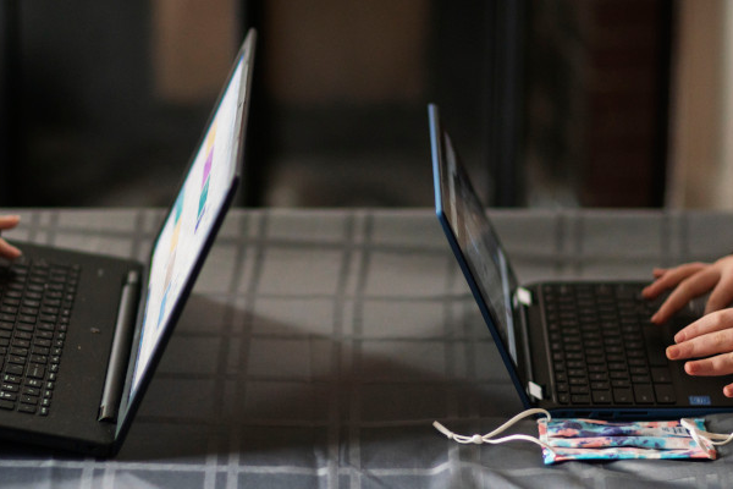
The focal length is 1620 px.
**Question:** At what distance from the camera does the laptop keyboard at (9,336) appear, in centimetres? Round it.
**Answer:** About 138 centimetres from the camera.

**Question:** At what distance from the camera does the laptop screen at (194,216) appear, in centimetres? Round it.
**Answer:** About 133 centimetres from the camera.

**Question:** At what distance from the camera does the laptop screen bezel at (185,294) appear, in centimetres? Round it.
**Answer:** About 121 centimetres from the camera.

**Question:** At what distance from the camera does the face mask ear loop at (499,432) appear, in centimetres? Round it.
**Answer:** About 133 centimetres from the camera.

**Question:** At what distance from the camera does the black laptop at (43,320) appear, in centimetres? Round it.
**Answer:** About 142 centimetres from the camera.

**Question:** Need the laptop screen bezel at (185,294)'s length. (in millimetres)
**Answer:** My estimate is 341 millimetres.

